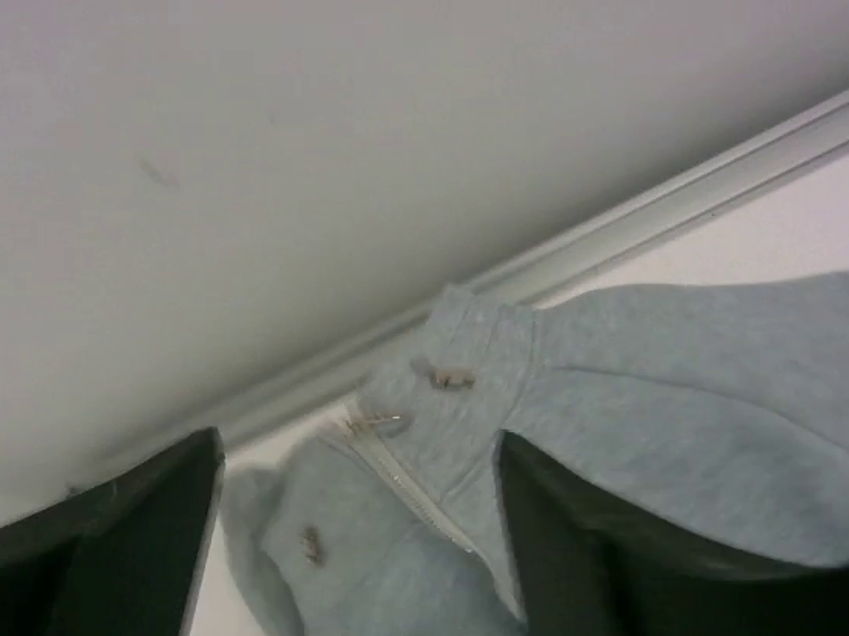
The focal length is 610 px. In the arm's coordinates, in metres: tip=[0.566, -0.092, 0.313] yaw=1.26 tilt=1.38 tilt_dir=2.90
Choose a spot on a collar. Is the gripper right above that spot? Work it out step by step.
Collar: at (479, 371)
Where the gripper would land: (537, 592)
Error right in the picture ≈ -0.025 m
Error up in the picture ≈ 0.164 m
Picture right, in the arm's axes = (cos(yaw), sin(yaw)) = (cos(1.26), sin(1.26)) = (0.306, 0.952)
Picture up, in the arm's axes = (-sin(yaw), cos(yaw)) = (-0.952, 0.306)
Move = error right × picture right + error up × picture up = -0.025 × (0.306, 0.952) + 0.164 × (-0.952, 0.306) = (-0.164, 0.026) m
Goal = tip + move = (0.566, -0.092) + (-0.164, 0.026) = (0.402, -0.066) m
Length of the move = √((-0.164)² + 0.026²) = 0.166 m
Lined up (within 0.02 m)? 0.166 ≥ 0.02, so no
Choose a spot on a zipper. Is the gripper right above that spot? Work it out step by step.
Zipper: at (409, 482)
Where the gripper would land: (537, 592)
Error right in the picture ≈ -0.080 m
Error up in the picture ≈ 0.080 m
Picture right, in the arm's axes = (cos(yaw), sin(yaw)) = (cos(1.26), sin(1.26)) = (0.306, 0.952)
Picture up, in the arm's axes = (-sin(yaw), cos(yaw)) = (-0.952, 0.306)
Move = error right × picture right + error up × picture up = -0.080 × (0.306, 0.952) + 0.080 × (-0.952, 0.306) = (-0.101, -0.052) m
Goal = tip + move = (0.566, -0.092) + (-0.101, -0.052) = (0.465, -0.144) m
Length of the move = √((-0.101)² + (-0.052)²) = 0.114 m
Lined up (within 0.02 m)? 0.114 ≥ 0.02, so no
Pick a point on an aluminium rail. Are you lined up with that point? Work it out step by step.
Aluminium rail: at (656, 216)
Where the gripper would land: (537, 592)
Error right in the picture ≈ 0.122 m
Error up in the picture ≈ 0.266 m
Picture right, in the arm's axes = (cos(yaw), sin(yaw)) = (cos(1.26), sin(1.26)) = (0.306, 0.952)
Picture up, in the arm's axes = (-sin(yaw), cos(yaw)) = (-0.952, 0.306)
Move = error right × picture right + error up × picture up = 0.122 × (0.306, 0.952) + 0.266 × (-0.952, 0.306) = (-0.216, 0.198) m
Goal = tip + move = (0.566, -0.092) + (-0.216, 0.198) = (0.350, 0.106) m
Length of the move = √((-0.216)² + 0.198²) = 0.293 m
Lined up (within 0.02 m)? 0.293 ≥ 0.02, so no
